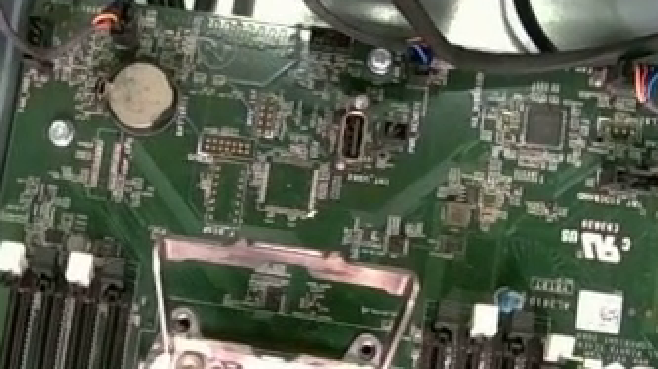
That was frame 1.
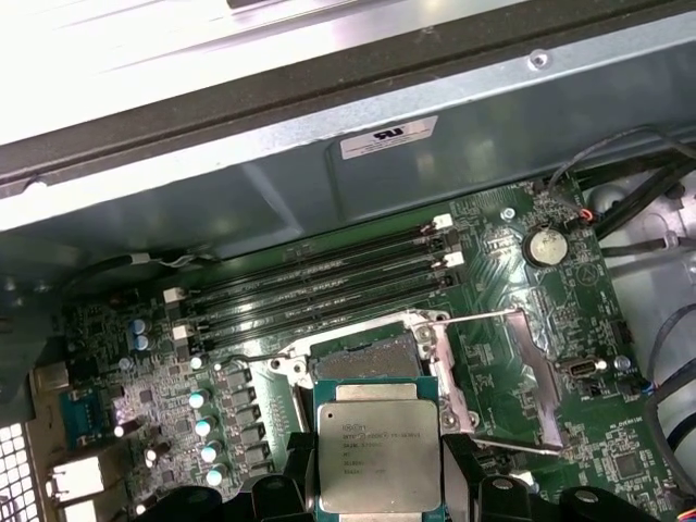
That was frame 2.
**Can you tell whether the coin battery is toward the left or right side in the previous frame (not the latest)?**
Left.

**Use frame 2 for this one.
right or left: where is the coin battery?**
Right.

